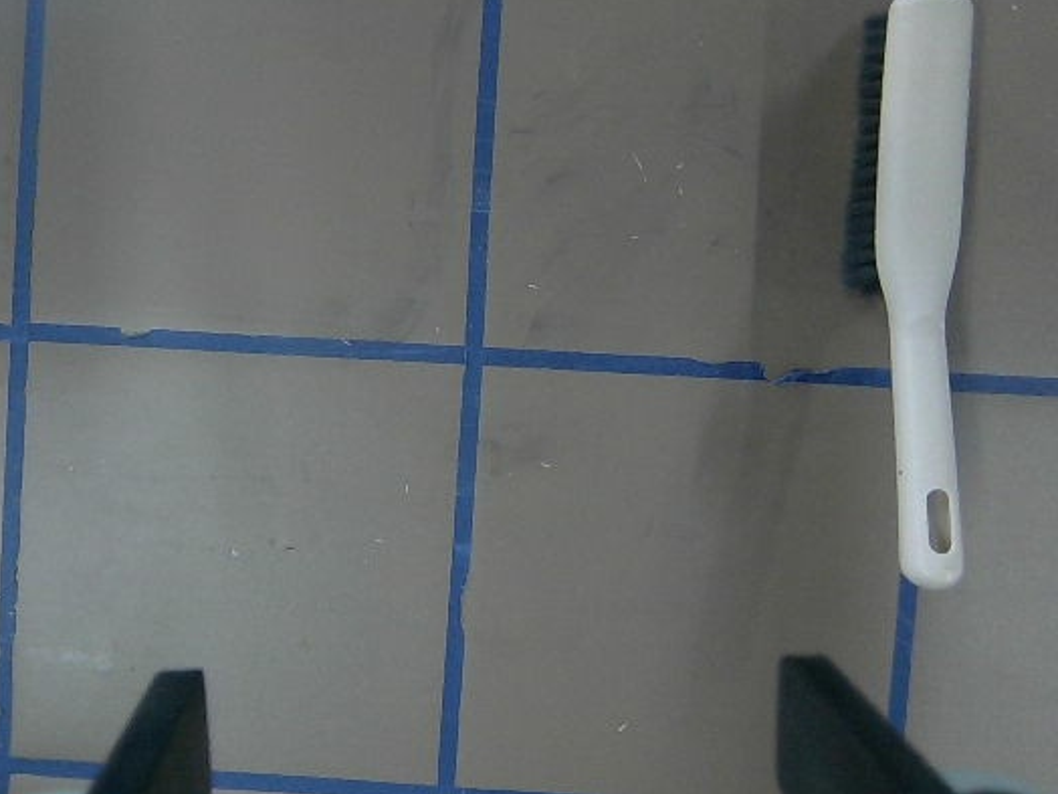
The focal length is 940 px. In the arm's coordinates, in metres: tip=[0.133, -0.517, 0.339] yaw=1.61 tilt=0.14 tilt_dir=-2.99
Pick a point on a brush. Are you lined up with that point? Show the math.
Brush: at (907, 172)
Where the gripper would land: (456, 475)
Error right in the picture ~ 0.212 m
Error up in the picture ~ 0.143 m
Picture right, in the arm's axes = (cos(yaw), sin(yaw)) = (cos(1.61), sin(1.61)) = (-0.039, 0.999)
Picture up, in the arm's axes = (-sin(yaw), cos(yaw)) = (-0.999, -0.039)
Move = error right * picture right + error up * picture up = 0.212 * (-0.039, 0.999) + 0.143 * (-0.999, -0.039) = (-0.151, 0.206) m
New position = tip + move = (0.133, -0.517) + (-0.151, 0.206) = (-0.018, -0.311) m
Length of the move = sqrt((-0.151)**2 + 0.206**2) = 0.255 m
Lined up (within 0.02 m)? 0.255 >= 0.02, so no
